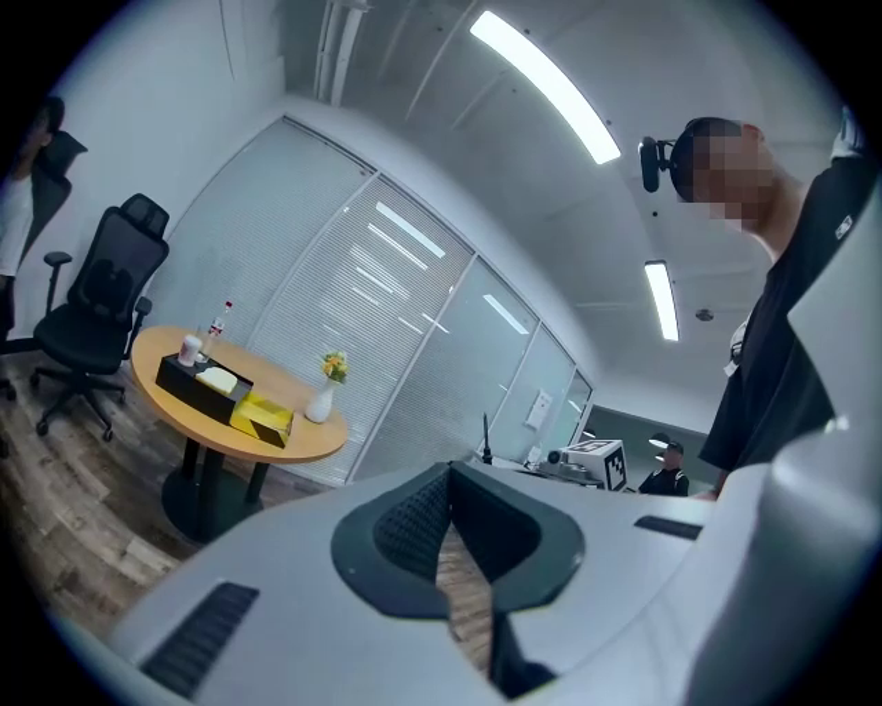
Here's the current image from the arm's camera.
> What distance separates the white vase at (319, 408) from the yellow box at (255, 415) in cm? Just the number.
27.2
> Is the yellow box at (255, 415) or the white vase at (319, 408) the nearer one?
yellow box
